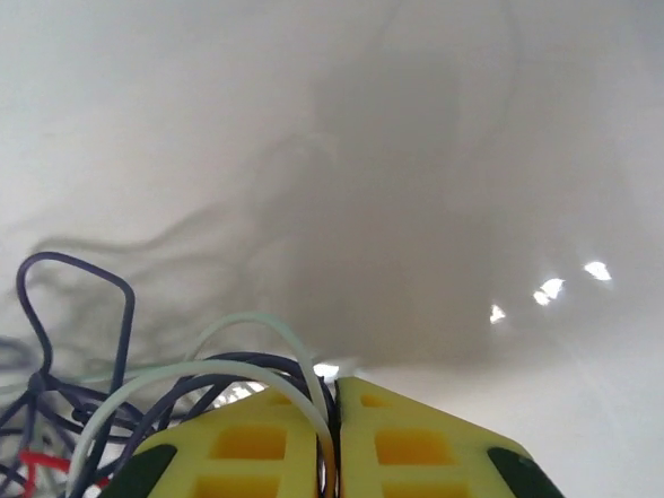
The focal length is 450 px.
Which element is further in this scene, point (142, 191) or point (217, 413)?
point (142, 191)

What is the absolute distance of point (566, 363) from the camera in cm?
9.8

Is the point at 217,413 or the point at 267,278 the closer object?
the point at 217,413

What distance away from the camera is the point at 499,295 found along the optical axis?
95 mm

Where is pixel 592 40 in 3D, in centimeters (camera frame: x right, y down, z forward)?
(4.7, -3.8, 8.0)

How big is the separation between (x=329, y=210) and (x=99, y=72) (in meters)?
0.056

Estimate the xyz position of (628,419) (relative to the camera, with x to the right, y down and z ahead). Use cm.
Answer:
(6.7, 3.8, 10.1)

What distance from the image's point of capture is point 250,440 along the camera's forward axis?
0.072 meters

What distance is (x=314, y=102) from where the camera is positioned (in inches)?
3.45

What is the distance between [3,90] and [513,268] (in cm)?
11.5

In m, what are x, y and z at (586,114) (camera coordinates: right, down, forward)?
(0.048, -0.025, 0.083)

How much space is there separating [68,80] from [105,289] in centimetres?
4.7

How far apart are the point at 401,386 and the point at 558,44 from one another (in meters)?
0.078

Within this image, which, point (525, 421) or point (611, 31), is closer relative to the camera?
point (611, 31)

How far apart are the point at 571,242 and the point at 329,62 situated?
0.061 m

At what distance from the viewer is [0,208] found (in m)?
0.101

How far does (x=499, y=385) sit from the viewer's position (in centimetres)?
10.2

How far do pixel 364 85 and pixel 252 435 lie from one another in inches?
2.62

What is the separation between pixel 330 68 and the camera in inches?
3.37

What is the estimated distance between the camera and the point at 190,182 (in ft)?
0.311

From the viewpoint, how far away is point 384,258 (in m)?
0.095
